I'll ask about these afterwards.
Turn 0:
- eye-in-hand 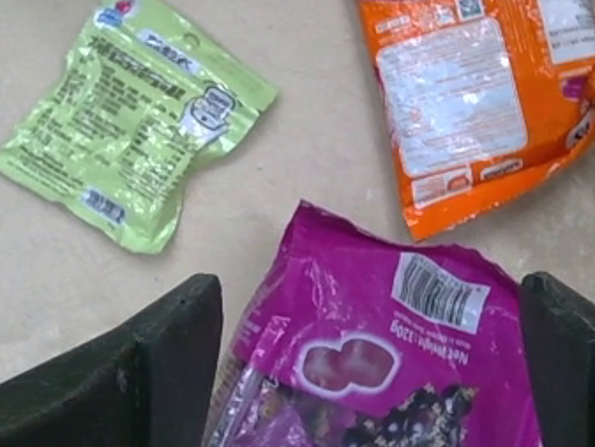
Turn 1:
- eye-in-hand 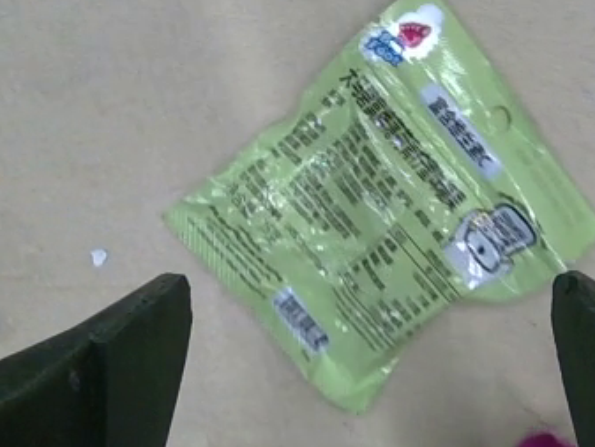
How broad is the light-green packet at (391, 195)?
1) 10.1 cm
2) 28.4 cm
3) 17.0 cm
1) 10.1 cm
